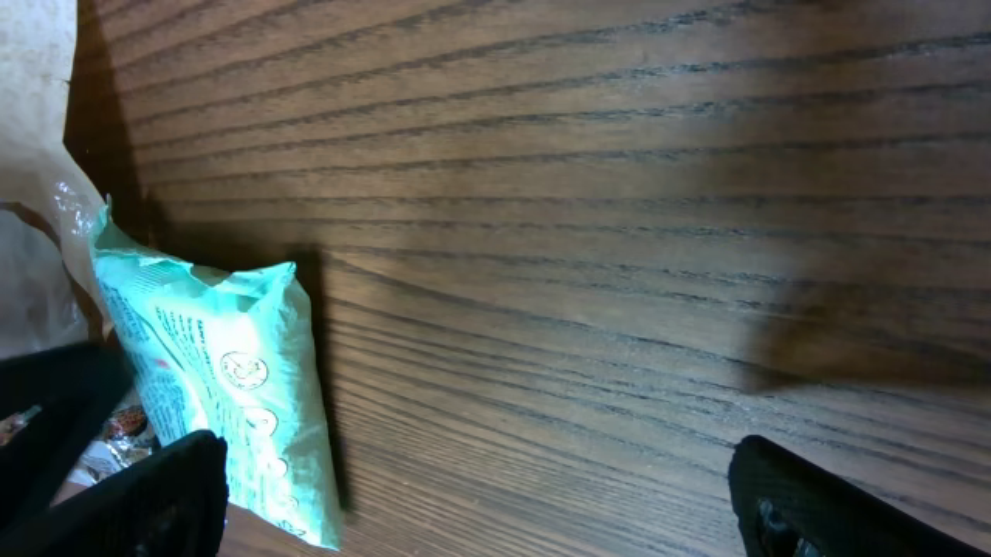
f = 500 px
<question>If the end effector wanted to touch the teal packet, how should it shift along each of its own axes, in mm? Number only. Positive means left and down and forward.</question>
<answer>+73, -3, +41</answer>
